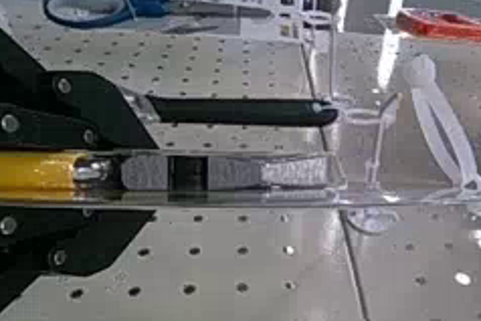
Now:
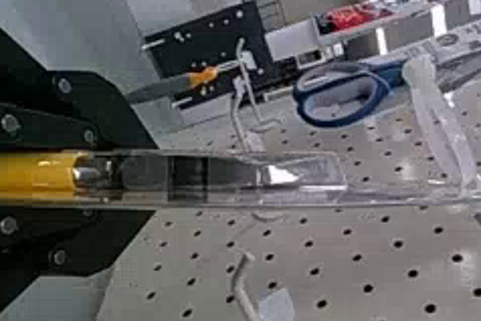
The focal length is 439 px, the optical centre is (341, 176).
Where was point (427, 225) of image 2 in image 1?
hidden
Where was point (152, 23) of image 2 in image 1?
out of view
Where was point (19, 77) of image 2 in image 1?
on the gripper
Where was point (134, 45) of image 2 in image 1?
out of view
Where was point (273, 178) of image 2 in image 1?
moved
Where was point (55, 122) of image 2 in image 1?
on the gripper
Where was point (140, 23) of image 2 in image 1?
out of view
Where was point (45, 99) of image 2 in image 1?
on the gripper
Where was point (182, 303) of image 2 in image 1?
out of view
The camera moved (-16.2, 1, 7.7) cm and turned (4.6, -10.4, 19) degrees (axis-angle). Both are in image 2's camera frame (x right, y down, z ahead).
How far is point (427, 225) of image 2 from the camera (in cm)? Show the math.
Same point in image 1: hidden, so can't triangulate
Estimated depth ≈ 30.0 cm
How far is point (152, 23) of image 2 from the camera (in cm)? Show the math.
Same point in image 1: out of view, so can't triangulate
Estimated depth ≈ 411.5 cm
